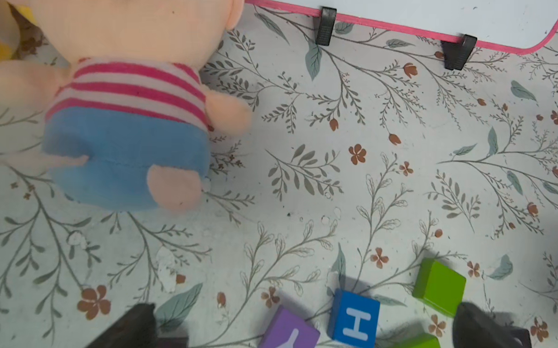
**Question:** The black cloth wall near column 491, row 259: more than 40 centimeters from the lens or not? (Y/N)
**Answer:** No black cloth wall visible

**Question:** From the viewpoint of this shot, is the spot at pixel column 194, row 163 under 30 centimeters away? (Y/N)
**Answer:** Y

**Question:** Estimate the distance that separates the striped shirt near column 120, row 67 and the spot at pixel column 211, row 294. Answer in cm. No need to be exact.
**Answer:** 14

